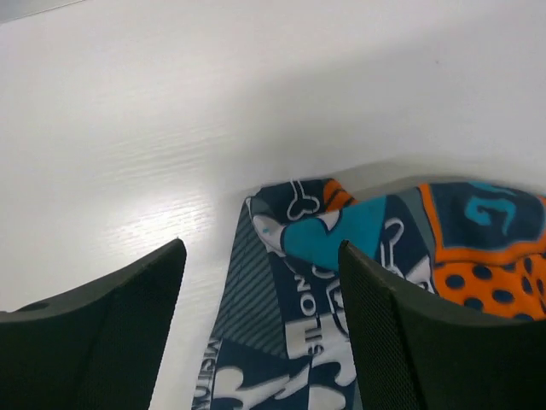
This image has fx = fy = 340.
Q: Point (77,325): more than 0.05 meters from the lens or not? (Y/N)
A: Y
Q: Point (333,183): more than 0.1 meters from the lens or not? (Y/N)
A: Y
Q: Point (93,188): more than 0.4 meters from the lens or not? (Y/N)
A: N
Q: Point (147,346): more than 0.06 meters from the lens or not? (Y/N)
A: Y
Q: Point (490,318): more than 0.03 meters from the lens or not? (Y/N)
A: Y
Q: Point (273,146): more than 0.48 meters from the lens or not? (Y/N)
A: N
